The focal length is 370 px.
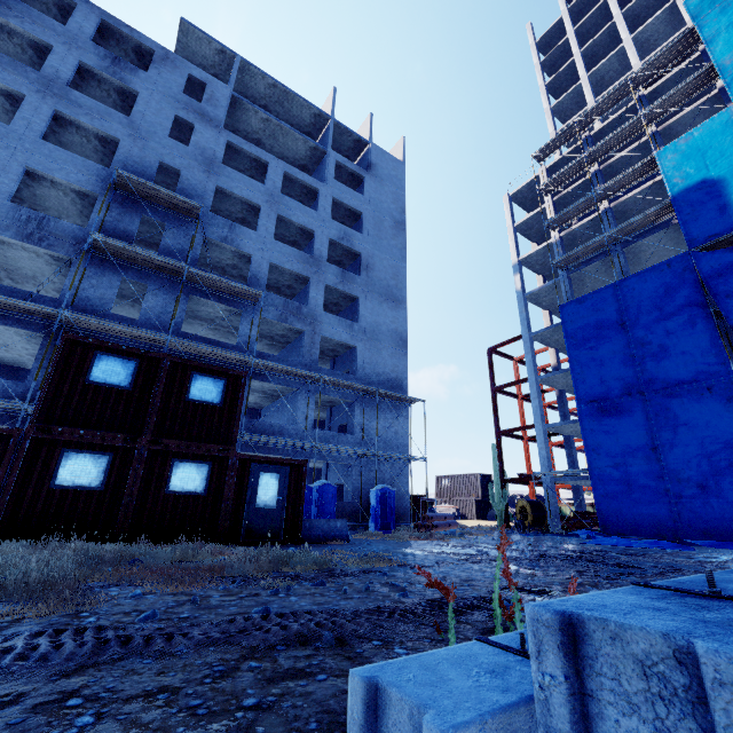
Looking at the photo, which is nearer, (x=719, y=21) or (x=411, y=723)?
(x=411, y=723)

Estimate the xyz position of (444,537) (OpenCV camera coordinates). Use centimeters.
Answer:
(331, 723, 1547)

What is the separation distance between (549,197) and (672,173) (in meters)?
10.5

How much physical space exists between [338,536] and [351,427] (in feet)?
39.2

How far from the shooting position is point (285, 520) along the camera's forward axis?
11.6 meters

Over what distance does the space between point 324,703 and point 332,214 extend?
3249 cm

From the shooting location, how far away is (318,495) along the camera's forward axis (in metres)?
17.9

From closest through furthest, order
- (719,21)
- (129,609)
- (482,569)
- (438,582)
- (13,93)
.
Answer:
(438,582) < (129,609) < (482,569) < (13,93) < (719,21)

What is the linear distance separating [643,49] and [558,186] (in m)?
18.4

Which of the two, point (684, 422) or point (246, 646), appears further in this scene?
point (684, 422)

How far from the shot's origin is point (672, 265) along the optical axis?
2225cm

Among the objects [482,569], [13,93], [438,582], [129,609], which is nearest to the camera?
[438,582]

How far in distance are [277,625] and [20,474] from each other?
8850 millimetres

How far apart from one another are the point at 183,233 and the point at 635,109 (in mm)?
35395

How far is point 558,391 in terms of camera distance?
32.3 metres

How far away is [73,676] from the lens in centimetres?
235

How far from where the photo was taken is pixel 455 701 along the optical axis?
139 cm

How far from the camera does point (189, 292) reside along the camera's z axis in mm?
19969

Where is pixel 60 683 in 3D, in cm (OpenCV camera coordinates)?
(-189, 195, 226)

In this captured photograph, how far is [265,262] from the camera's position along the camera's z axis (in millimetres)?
23266

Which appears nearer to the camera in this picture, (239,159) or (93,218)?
(93,218)

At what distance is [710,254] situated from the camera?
815 inches

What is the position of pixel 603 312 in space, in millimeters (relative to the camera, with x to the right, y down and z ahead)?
(16163, -3718, 25047)
